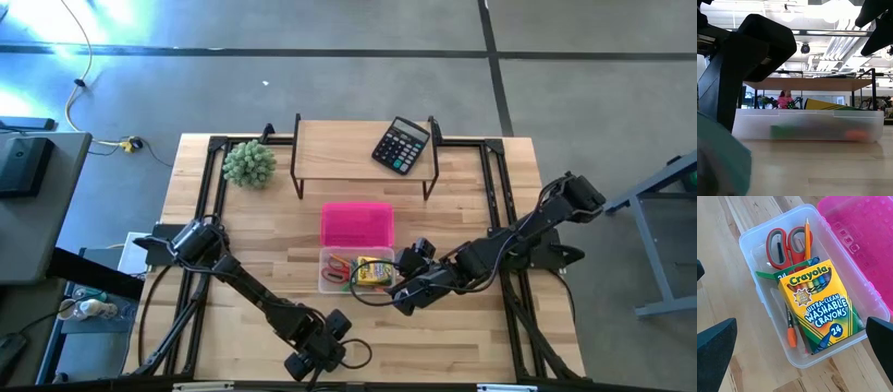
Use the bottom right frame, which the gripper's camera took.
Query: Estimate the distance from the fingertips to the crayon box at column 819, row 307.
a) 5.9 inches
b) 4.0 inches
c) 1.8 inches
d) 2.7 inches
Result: b)
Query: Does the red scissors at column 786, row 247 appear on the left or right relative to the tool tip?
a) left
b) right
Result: a)
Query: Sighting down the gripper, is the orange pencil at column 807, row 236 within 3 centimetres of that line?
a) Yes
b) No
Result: b)
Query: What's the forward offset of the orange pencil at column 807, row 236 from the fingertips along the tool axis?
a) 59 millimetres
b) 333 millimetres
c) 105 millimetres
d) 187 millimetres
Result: d)
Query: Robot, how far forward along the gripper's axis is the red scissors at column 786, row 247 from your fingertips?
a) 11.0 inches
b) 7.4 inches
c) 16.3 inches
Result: b)
